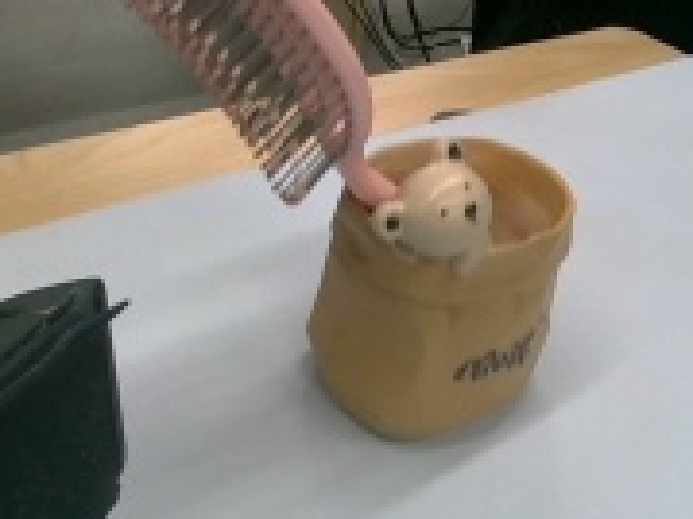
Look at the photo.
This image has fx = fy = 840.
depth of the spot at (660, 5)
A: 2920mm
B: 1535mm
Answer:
B: 1535mm
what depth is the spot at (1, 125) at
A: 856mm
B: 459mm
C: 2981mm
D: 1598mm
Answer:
D: 1598mm
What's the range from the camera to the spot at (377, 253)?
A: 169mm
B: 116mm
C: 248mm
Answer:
C: 248mm
